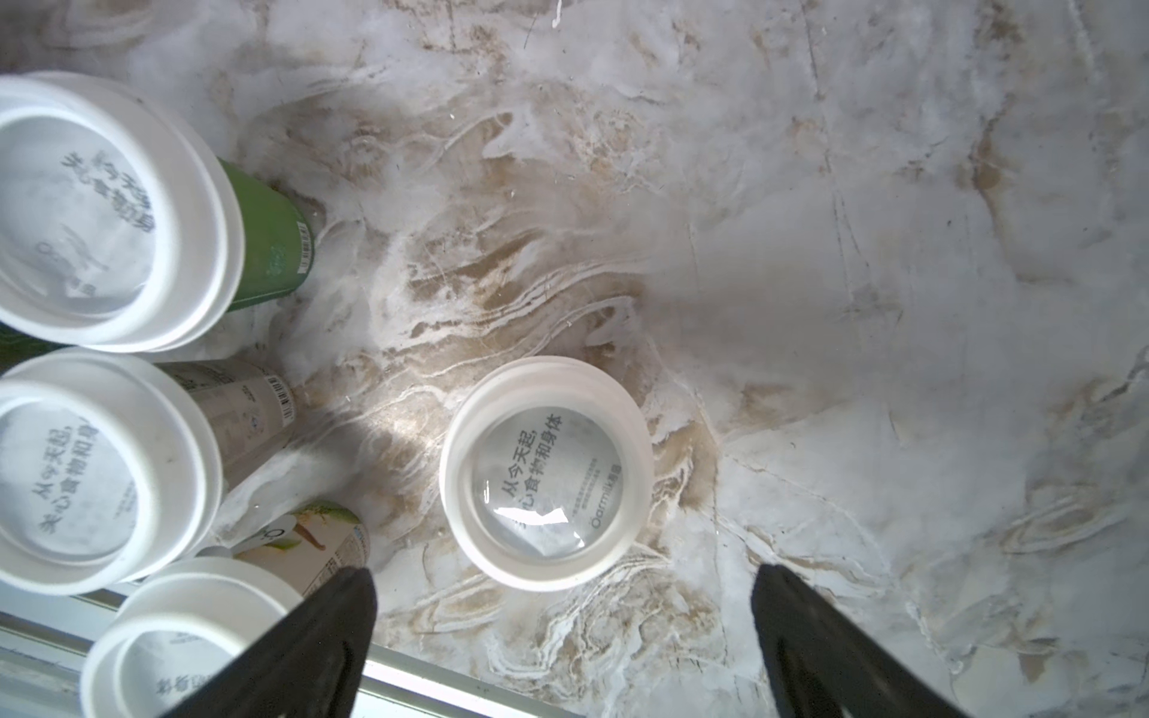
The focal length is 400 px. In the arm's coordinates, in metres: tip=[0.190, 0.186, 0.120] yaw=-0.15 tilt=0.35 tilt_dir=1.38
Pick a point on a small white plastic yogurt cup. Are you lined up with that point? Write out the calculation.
Small white plastic yogurt cup: at (548, 457)
Spot straight below the gripper: (566, 513)
Offset right in the picture ≈ -0.006 m
Offset up in the picture ≈ 0.017 m
Picture right, in the arm's axes = (cos(yaw), sin(yaw)) = (cos(-0.15), sin(-0.15)) = (0.989, -0.149)
Picture up, in the arm's axes = (-sin(yaw), cos(yaw)) = (0.149, 0.989)
Move = offset right × picture right + offset up × picture up = -0.006 × (0.989, -0.149) + 0.017 × (0.149, 0.989) = (-0.003, 0.018) m
Target = tip + move = (0.190, 0.186) + (-0.003, 0.018) = (0.187, 0.204) m
Distance to move = √((-0.003)² + 0.018²) = 0.018 m
Lined up (within 0.02 m)? 0.018 < 0.02, so yes
